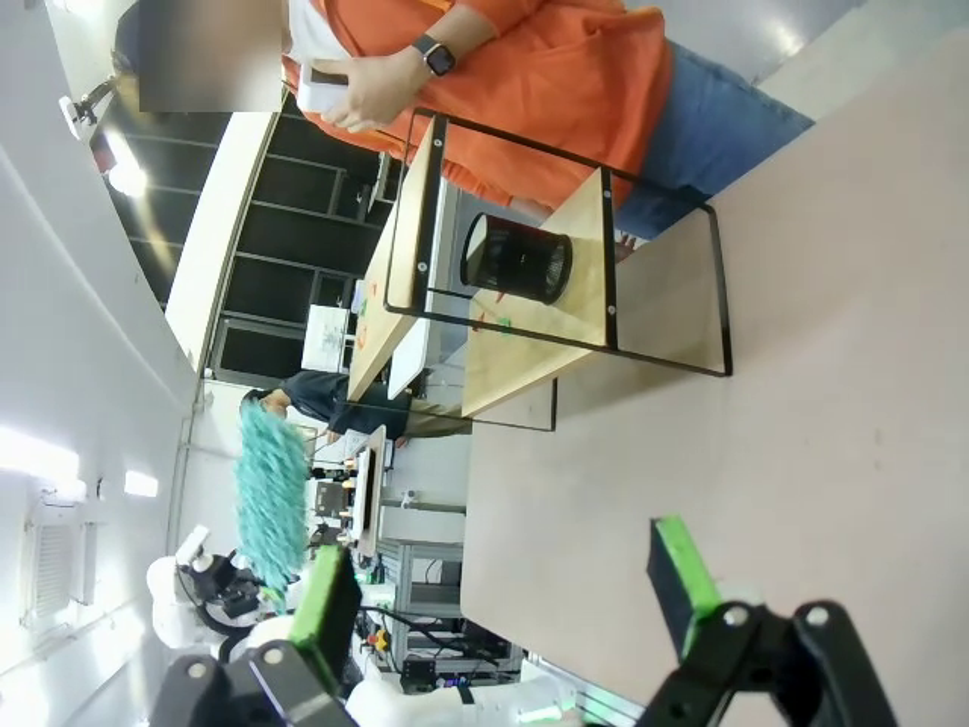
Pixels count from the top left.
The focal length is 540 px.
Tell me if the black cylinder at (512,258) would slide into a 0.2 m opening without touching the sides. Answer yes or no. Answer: yes
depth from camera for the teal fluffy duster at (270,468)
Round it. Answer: 0.63 m
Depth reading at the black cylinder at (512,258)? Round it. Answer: 0.56 m
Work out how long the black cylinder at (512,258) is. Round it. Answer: 0.12 m
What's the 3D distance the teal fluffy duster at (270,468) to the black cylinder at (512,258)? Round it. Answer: 0.39 m
